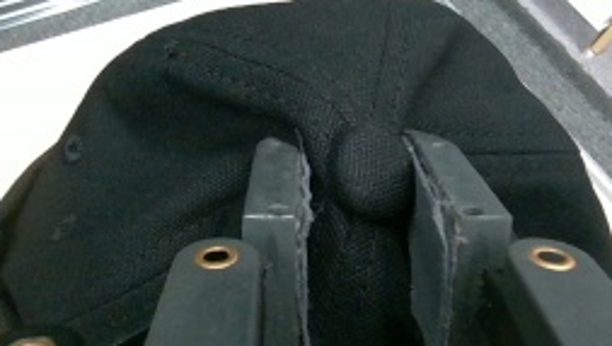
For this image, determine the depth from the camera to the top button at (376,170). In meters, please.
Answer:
Looks like 0.094 meters.
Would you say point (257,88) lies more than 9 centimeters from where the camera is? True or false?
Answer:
True.
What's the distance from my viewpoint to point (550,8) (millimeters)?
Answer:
It's about 1497 millimeters away.
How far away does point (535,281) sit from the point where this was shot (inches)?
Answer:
Roughly 2.6 inches.
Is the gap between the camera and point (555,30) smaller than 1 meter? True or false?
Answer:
False.
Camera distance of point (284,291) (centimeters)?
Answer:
Approximately 7.9 centimeters.
